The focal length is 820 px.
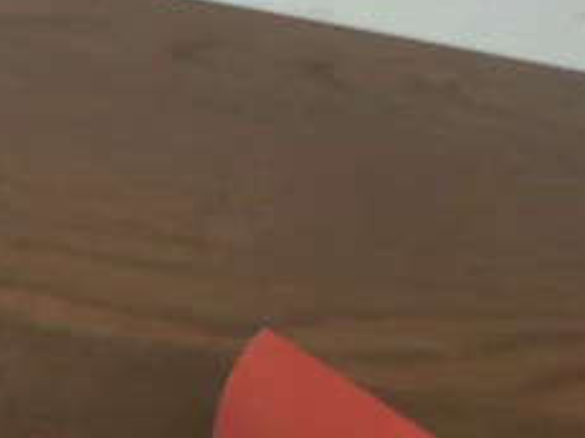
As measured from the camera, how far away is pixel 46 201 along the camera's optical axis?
14.88 inches

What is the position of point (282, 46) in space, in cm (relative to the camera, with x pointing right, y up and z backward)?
(-0.8, 12.1, -57.1)

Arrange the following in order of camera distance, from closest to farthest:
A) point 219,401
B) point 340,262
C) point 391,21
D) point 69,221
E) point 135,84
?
1. point 219,401
2. point 69,221
3. point 340,262
4. point 135,84
5. point 391,21

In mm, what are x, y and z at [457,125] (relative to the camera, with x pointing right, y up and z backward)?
(103, 61, -540)

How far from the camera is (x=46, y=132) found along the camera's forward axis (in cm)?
42.0

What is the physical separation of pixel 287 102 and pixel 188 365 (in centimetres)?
22.9

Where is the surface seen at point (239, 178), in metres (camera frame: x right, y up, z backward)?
(-0.029, 0.022, -0.433)

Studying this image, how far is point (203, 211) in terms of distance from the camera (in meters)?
0.403

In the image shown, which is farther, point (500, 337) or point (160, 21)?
point (160, 21)

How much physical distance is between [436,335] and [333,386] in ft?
0.244

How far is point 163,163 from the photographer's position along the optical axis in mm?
426

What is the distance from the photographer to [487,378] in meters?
0.365

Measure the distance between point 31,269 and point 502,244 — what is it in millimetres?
241

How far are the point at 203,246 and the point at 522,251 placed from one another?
0.559 ft

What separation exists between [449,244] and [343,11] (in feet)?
0.808

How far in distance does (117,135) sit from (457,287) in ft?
0.621

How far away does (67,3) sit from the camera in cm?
54.2

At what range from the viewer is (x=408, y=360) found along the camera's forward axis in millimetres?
361

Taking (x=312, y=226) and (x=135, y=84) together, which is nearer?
(x=312, y=226)

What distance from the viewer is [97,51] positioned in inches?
19.74

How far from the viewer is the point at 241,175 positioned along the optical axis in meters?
0.435

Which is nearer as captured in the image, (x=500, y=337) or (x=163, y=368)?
(x=163, y=368)

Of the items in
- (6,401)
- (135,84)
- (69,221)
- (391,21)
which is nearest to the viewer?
(6,401)
